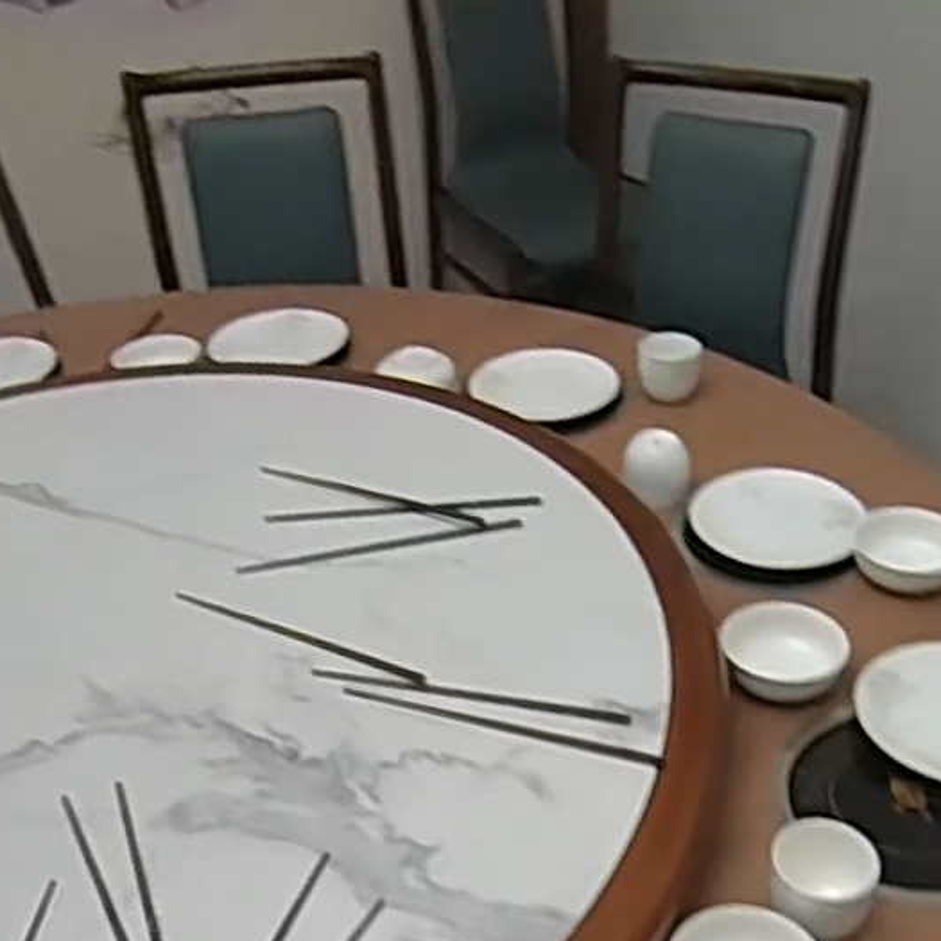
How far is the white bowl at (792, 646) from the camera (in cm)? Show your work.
Opposite edges: (720, 649), (851, 649)
Actual size ≈ 12.3 cm
Apparent size = 851 − 720 = 131 px
Focal length ≈ 1250 px
Distance = focal length × actual size ÷ apparent size = 1250 × 12.3 ÷ 131 = 117.4 cm
